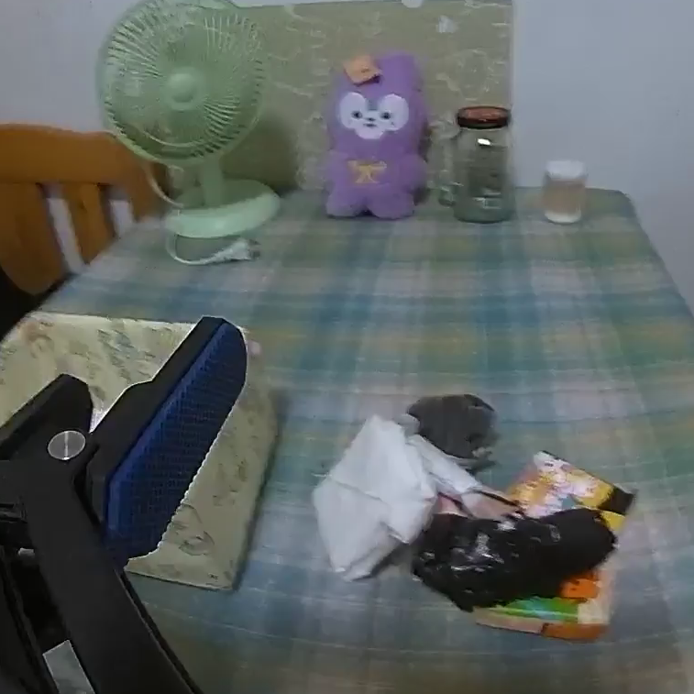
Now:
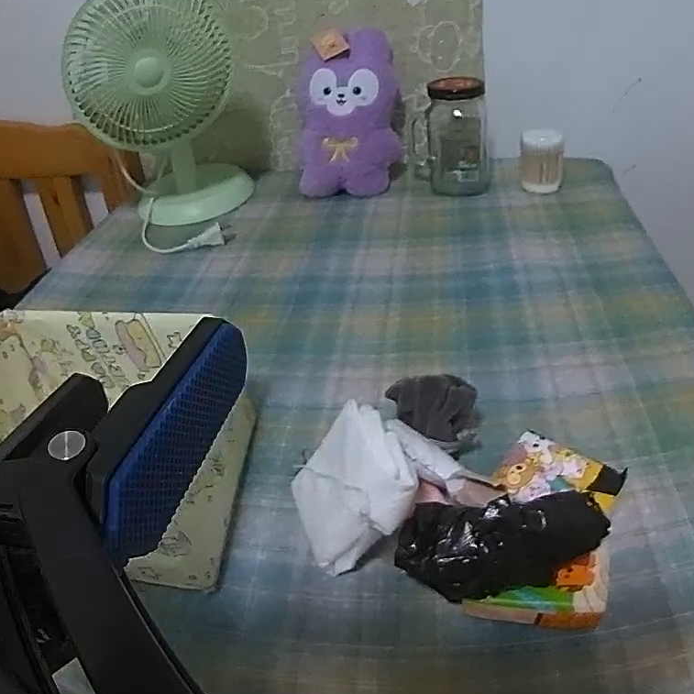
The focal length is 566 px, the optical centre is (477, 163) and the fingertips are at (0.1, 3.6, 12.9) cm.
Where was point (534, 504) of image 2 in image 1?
[546, 519]
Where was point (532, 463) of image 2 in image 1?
[545, 481]
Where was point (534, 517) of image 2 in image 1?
[546, 531]
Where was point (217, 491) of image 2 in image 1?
[241, 496]
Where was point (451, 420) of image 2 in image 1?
[469, 438]
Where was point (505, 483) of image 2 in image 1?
[519, 499]
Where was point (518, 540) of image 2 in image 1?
[530, 552]
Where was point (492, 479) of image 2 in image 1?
[507, 495]
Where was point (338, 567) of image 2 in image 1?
[355, 572]
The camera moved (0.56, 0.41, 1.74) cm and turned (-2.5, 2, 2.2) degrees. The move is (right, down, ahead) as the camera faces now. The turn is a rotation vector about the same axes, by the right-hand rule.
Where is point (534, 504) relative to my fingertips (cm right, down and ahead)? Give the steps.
In image 1: (546, 519)
Lens distortion: too large to triangulate
Depth ≈ 23.7 cm
Right of the camera ≈ 2.8 cm
Down from the camera ≈ 16.5 cm
Offset = (right, down, depth) − fingertips = (2.8, 16.5, 23.7) − (0.1, 3.6, 12.9) = (2.7, 12.9, 10.8) cm
Between the fingers? no
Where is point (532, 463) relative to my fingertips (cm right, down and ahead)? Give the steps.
In image 1: (545, 481)
Lens distortion: too large to triangulate
Depth ≈ 30.6 cm
Right of the camera ≈ 3.3 cm
Down from the camera ≈ 18.0 cm
Offset = (right, down, depth) − fingertips = (3.3, 18.0, 30.6) − (0.1, 3.6, 12.9) = (3.2, 14.4, 17.7) cm
Between the fingers? no
